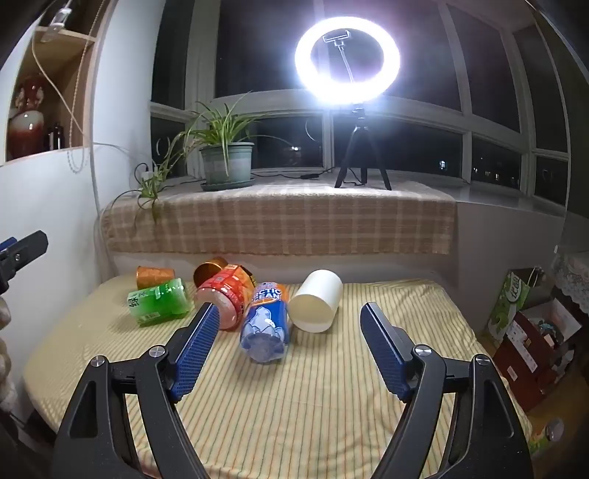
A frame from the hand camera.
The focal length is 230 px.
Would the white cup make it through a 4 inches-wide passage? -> Yes.
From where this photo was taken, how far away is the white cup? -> About 12.7 inches.
